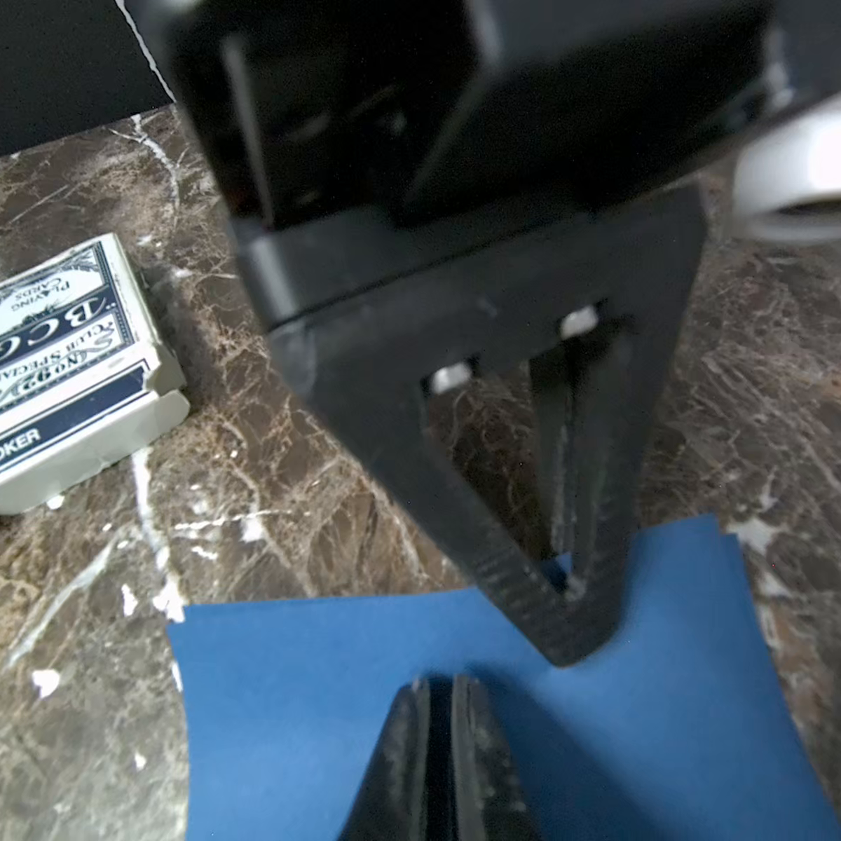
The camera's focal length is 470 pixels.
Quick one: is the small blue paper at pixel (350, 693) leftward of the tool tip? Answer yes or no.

yes

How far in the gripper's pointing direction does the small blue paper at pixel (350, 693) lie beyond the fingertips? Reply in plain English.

Counting only the direction the gripper points, the small blue paper at pixel (350, 693) is ahead of the jaw tips by 0.6 cm.

